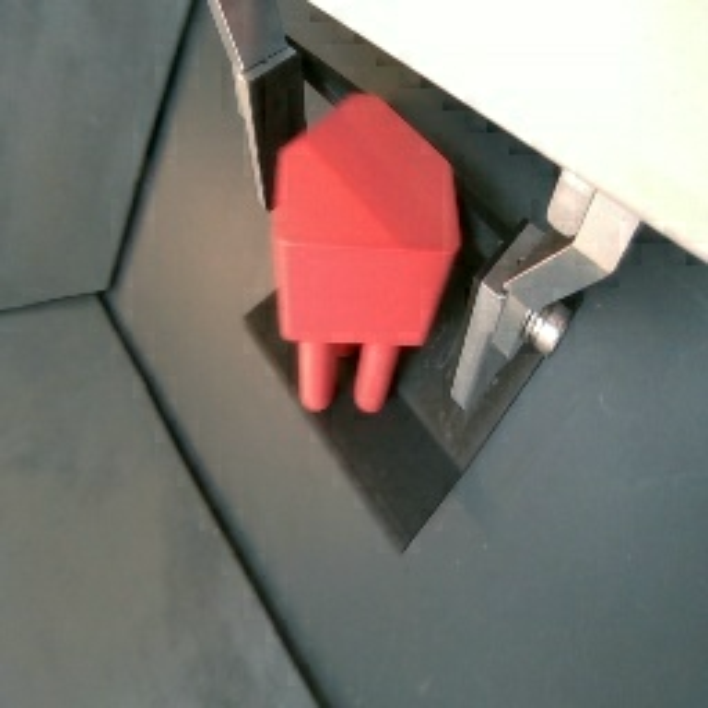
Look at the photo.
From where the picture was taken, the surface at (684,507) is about 6 inches away.
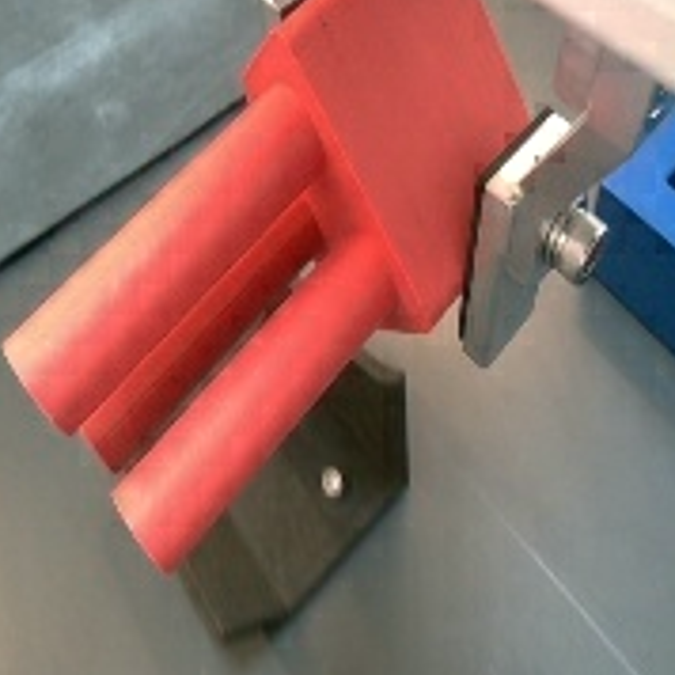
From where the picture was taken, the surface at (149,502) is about 5 inches away.
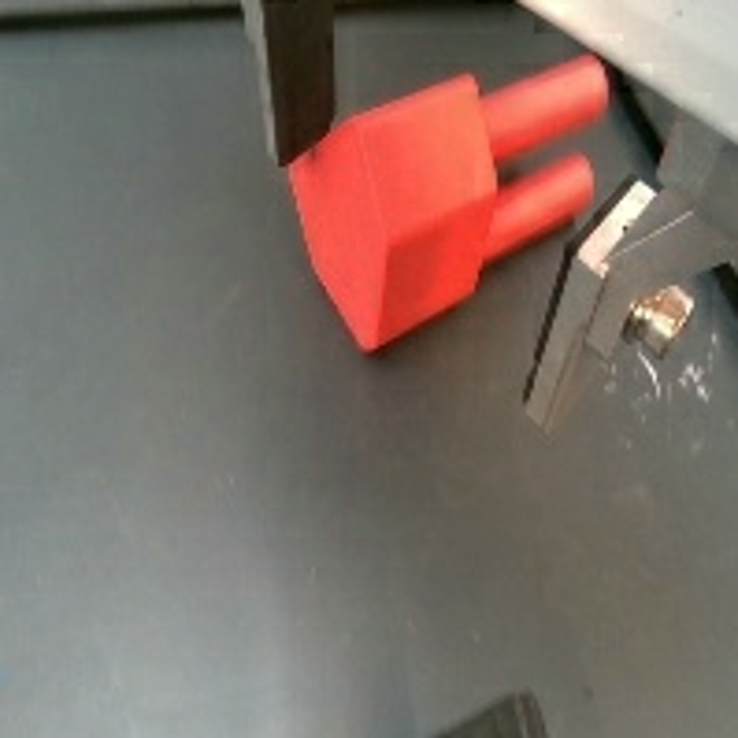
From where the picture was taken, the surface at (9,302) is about 7 inches away.
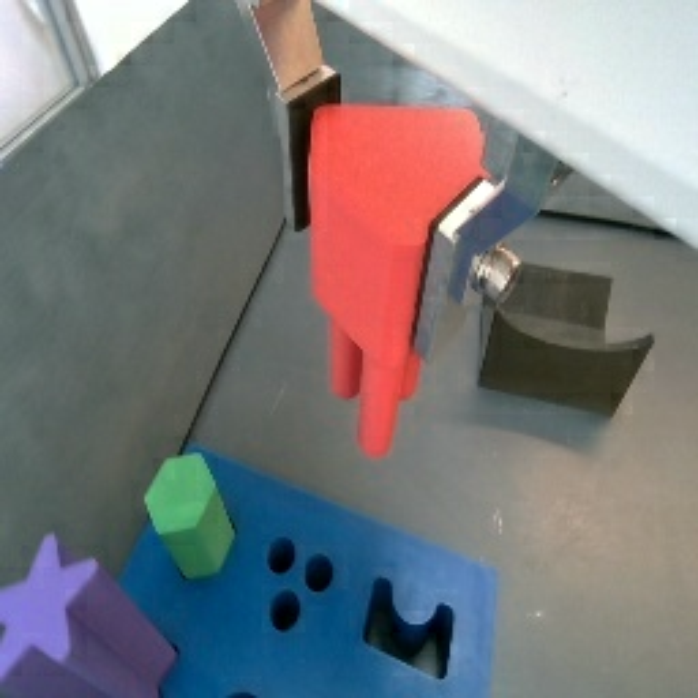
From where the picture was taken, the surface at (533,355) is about 14 inches away.
